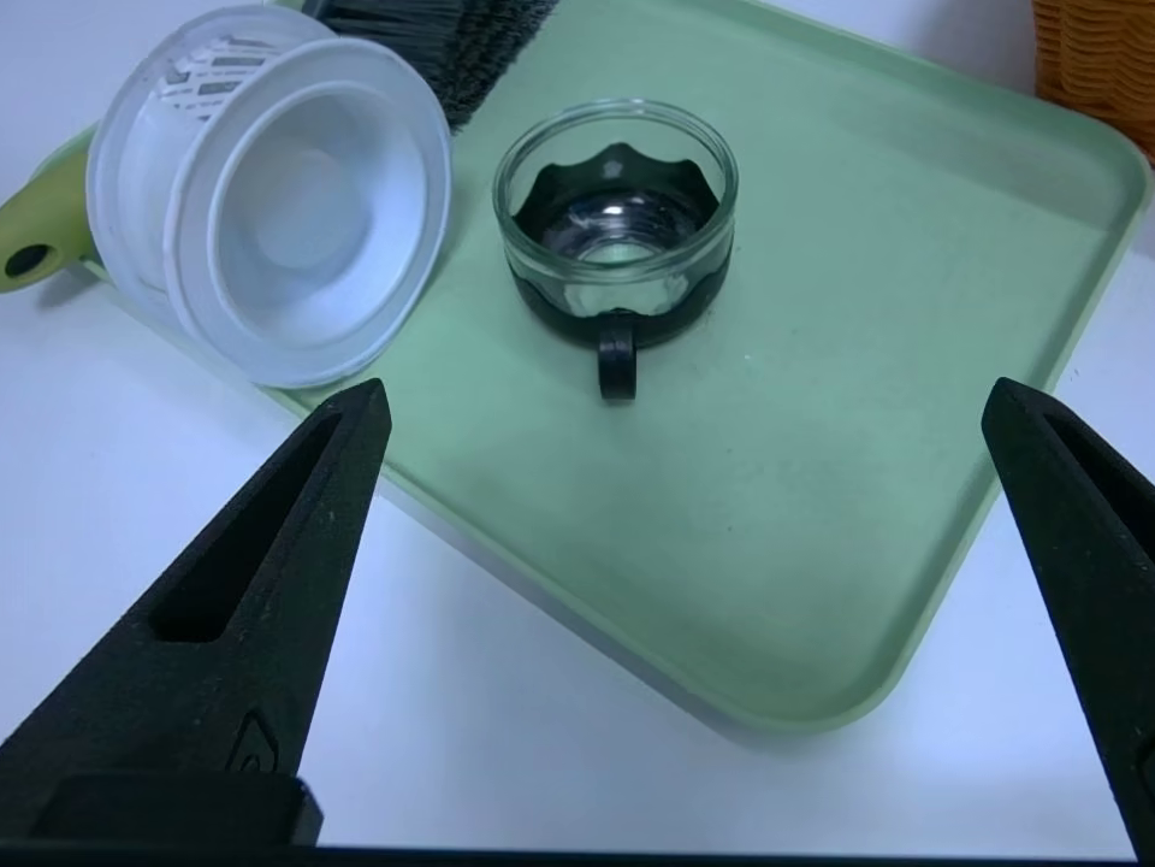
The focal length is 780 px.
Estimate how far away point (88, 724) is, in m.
0.064
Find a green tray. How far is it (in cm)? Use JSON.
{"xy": [740, 515], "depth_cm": 24.1}
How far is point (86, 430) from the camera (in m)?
0.273
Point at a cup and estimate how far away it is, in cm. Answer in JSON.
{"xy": [617, 178], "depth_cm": 27.9}
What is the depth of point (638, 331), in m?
0.250
